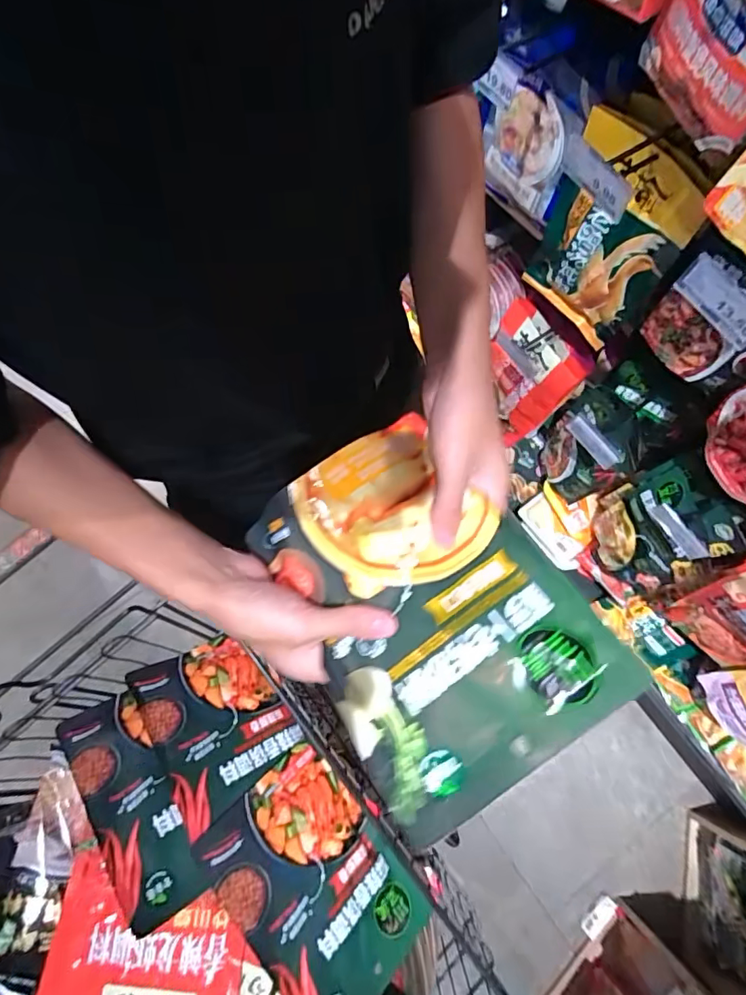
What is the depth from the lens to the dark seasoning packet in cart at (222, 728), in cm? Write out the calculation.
Opposite edges: (151, 666), (232, 803)
Real size parallel to the image plane: about 18.7 cm
Size in pixels = sqrt((232 - 151)^2 + (803 - 666)^2) = 159 px
Focal length: about 500 px
Depth = focal length * real size / size in pixels = 500 * 18.7 / 159 = 58.8 cm
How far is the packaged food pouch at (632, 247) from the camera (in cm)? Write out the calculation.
Opposite edges: (664, 139), (554, 306)
Real size parallel to the image plane: about 28.8 cm
Size in pixels = sqrt((664 - 554)^2 + (306 - 139)^2) = 200 px
Depth = focal length * real size / size in pixels = 500 * 28.8 / 200 = 72.0 cm
